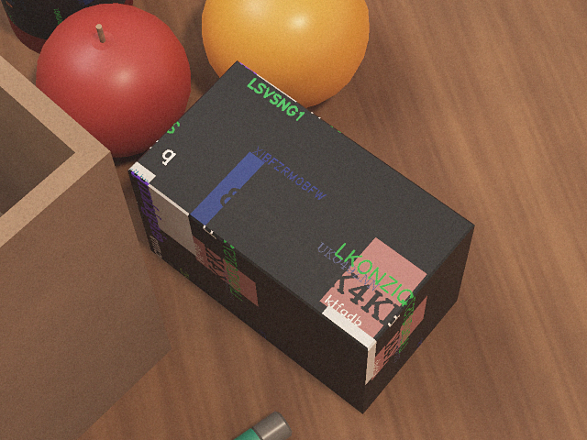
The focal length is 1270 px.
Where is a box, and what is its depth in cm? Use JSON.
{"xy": [301, 233], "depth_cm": 47.7}
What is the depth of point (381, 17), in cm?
61.1
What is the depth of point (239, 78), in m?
0.508
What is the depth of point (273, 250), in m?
0.474
